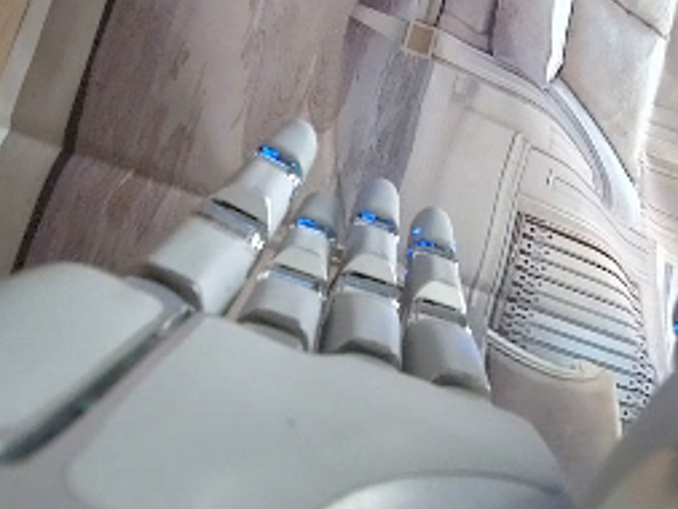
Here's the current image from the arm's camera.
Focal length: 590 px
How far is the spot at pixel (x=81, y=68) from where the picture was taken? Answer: That's 47.2 centimeters.
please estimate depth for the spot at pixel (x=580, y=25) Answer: The camera is 60.2 centimeters from the spot at pixel (x=580, y=25).
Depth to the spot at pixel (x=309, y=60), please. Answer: About 48.2 centimeters from the camera.
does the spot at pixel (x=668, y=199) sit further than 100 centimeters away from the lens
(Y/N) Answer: N.
